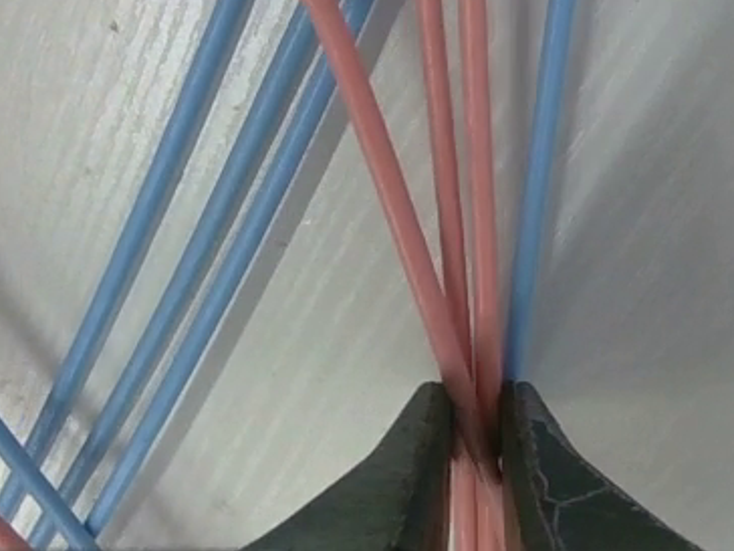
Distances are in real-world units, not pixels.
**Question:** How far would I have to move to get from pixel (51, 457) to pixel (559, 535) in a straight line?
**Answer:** About 13.0 cm.

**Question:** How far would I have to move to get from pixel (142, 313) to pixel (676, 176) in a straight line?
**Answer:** About 9.6 cm.

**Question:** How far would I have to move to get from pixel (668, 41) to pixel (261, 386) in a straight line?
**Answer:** About 9.3 cm.

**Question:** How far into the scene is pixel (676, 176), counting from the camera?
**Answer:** About 13.2 cm.

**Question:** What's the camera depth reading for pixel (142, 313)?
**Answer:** About 16.3 cm.

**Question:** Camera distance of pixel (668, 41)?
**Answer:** About 12.5 cm.

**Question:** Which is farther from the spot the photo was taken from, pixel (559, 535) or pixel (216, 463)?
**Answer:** Pixel (216, 463).

